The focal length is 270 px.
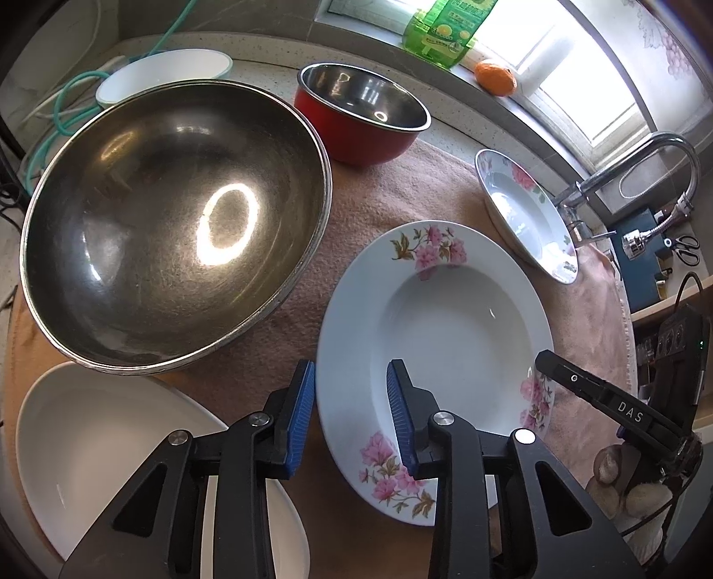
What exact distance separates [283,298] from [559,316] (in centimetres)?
30.9

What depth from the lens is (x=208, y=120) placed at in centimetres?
10.6

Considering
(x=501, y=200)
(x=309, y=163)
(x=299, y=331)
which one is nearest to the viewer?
(x=309, y=163)

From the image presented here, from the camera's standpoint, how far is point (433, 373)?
162 millimetres

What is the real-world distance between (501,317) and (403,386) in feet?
0.438

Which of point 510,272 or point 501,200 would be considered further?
point 501,200

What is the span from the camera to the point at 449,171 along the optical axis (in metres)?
0.254

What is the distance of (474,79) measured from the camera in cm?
32.4

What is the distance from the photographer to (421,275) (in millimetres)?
166

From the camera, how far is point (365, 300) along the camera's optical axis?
5.59 inches

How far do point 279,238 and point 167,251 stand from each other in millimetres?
59

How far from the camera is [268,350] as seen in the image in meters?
0.141

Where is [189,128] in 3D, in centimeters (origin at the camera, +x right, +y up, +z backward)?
(-8.4, 8.8, -10.5)

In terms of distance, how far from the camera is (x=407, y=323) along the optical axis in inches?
6.40

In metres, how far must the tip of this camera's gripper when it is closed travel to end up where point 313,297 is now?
0.048

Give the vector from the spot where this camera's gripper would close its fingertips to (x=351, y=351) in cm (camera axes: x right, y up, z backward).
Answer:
(0.0, 0.8, -0.1)

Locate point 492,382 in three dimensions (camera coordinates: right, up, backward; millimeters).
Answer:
(103, -63, -175)

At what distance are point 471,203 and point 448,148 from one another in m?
0.156

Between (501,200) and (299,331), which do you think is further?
(501,200)

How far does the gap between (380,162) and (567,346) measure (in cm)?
28.2

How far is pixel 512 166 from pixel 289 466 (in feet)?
1.231

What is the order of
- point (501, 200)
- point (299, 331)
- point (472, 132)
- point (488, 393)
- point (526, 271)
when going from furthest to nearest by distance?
point (472, 132) → point (501, 200) → point (526, 271) → point (488, 393) → point (299, 331)

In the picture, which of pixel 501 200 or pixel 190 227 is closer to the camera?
pixel 190 227

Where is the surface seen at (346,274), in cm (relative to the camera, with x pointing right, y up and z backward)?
(-0.3, 1.1, -13.9)

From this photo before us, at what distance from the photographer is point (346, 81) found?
18.9cm

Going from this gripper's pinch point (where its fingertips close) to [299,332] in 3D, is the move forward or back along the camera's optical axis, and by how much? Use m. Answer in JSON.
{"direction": "forward", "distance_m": 0.020}

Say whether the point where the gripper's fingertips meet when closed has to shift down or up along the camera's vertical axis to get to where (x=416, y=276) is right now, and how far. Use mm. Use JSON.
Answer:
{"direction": "up", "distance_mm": 47}
